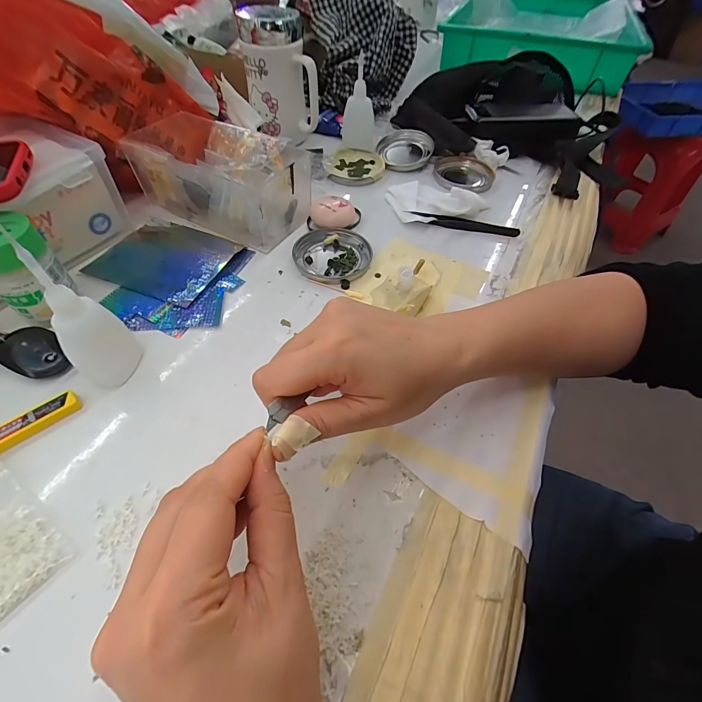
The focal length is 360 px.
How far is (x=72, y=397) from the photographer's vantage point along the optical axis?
0.851ft

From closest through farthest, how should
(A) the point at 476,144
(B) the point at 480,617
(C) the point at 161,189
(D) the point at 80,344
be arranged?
1. (B) the point at 480,617
2. (D) the point at 80,344
3. (C) the point at 161,189
4. (A) the point at 476,144

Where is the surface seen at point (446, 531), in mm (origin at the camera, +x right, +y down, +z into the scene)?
(58, 110, 219)

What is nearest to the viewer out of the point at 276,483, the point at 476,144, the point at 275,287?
the point at 276,483

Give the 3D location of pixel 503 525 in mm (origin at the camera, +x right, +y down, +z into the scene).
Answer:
(94, 108, 222)

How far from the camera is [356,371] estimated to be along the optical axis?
18.1cm

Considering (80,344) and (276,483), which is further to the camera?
(80,344)

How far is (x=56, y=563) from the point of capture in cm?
20.3

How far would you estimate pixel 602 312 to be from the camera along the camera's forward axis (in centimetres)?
25.9

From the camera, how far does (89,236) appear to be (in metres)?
0.355

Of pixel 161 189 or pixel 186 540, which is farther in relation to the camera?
pixel 161 189

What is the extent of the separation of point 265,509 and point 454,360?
0.127 metres

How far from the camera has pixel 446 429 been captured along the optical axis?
0.862 feet

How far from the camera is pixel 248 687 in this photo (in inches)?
4.47

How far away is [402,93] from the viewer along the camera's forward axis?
3.319ft

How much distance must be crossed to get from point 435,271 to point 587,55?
2.020ft

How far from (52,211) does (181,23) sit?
489 mm

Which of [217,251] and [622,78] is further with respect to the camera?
[622,78]

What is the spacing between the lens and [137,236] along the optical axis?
388 millimetres

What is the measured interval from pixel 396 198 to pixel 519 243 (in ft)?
0.501

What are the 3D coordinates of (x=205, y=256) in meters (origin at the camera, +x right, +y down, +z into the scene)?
(-0.145, -0.094, 0.357)

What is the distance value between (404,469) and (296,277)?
0.207m

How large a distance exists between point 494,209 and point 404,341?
0.330 metres
